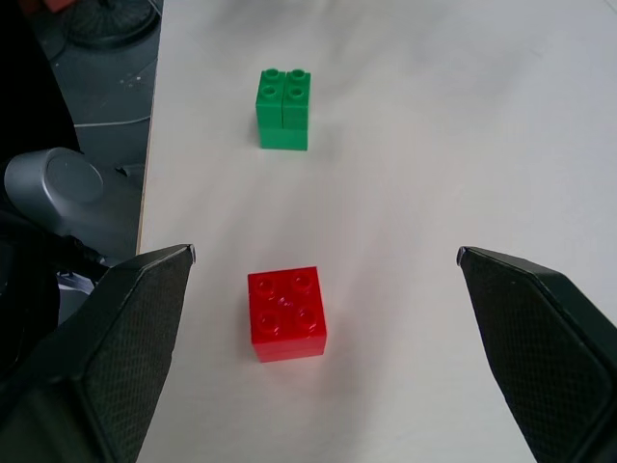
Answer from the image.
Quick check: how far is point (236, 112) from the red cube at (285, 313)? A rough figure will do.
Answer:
17 cm.
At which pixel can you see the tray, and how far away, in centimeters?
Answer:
Can't see any tray.
